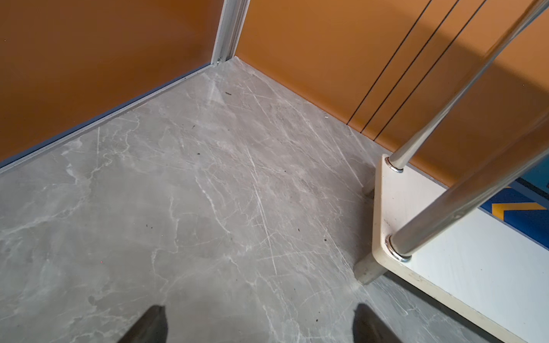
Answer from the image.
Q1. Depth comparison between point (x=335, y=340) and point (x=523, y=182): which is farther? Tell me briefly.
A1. The farther one is point (x=523, y=182).

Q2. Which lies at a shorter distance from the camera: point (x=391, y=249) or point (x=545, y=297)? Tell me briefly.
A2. Point (x=391, y=249) is closest.

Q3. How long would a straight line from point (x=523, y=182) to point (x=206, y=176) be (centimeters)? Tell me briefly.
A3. 66.7 cm or so.

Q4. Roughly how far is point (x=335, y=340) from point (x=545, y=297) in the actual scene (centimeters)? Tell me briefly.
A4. approx 28.0 cm

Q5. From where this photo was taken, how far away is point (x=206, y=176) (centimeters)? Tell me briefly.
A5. 33.2 cm.

